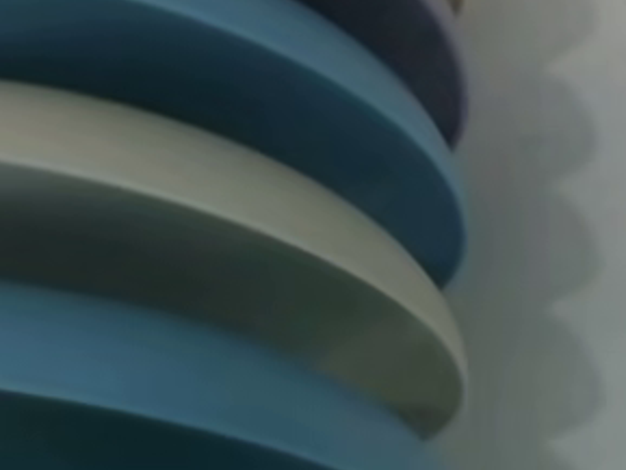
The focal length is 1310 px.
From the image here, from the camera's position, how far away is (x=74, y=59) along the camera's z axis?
0.844ft

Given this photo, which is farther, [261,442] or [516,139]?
[516,139]

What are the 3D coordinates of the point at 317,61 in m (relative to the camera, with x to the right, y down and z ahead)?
(0.001, -0.033, 0.259)

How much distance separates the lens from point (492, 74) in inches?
16.37

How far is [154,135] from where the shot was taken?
238 millimetres

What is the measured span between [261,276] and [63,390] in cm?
5.6

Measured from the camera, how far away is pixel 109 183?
0.227 meters

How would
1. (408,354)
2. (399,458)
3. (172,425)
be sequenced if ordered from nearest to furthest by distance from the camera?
(172,425)
(399,458)
(408,354)

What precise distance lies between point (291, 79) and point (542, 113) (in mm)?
160

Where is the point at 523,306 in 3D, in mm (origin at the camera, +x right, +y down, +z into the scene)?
(60, 21, 382)

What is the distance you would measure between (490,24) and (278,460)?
22.7 centimetres

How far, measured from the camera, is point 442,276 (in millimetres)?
323

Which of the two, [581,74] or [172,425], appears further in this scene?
[581,74]

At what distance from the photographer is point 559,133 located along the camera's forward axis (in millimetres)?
397

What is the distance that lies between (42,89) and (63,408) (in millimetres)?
62

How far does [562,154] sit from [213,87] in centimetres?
16.2

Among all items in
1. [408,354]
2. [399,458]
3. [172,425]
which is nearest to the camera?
[172,425]

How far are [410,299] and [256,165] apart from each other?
0.145 ft

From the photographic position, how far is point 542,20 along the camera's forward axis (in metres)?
0.415

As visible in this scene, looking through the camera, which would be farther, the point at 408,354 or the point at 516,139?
the point at 516,139

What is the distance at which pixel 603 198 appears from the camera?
382mm

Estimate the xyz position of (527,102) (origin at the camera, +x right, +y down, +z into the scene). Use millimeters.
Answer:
(64, -39, 406)

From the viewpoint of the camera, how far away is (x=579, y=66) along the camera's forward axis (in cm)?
40.2
